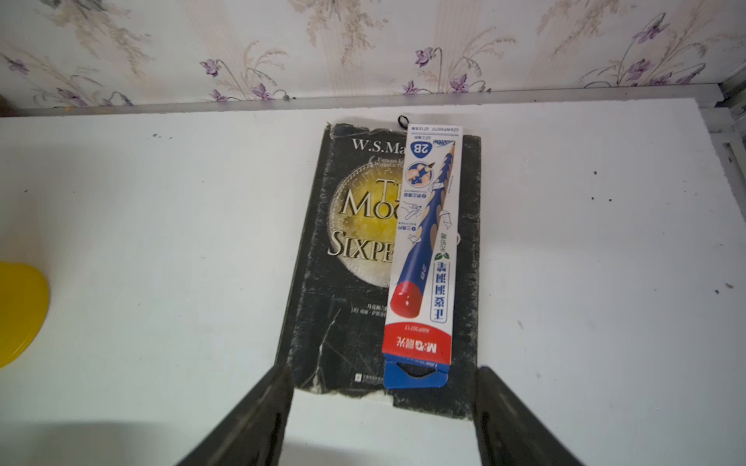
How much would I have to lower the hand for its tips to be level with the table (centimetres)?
12.9 centimetres
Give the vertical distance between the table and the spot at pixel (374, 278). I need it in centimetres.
1.8 centimetres
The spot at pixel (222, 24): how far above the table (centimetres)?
5.3 centimetres
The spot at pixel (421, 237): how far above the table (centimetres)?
3.7 centimetres
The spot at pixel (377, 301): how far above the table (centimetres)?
1.9 centimetres
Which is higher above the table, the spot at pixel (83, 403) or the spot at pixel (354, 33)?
The spot at pixel (354, 33)
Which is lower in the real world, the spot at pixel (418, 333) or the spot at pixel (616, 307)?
The spot at pixel (616, 307)
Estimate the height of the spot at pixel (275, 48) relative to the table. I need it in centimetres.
3.2 centimetres
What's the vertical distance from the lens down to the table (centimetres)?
23.5 centimetres
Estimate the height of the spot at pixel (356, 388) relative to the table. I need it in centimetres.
1.9 centimetres
